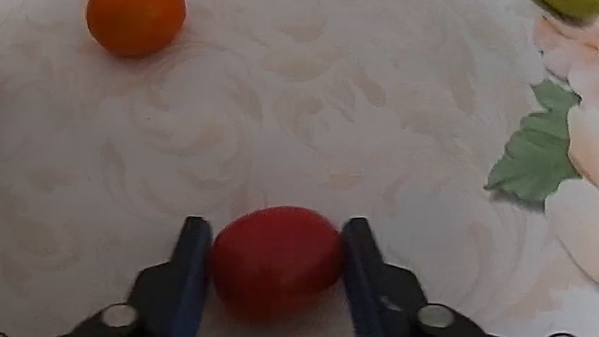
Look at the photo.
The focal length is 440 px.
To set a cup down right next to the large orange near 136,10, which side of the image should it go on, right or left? Left.
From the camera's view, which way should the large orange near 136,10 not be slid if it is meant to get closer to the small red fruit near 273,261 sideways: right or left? Left.
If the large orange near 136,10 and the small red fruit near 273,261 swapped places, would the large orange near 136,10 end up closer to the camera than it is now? Yes.
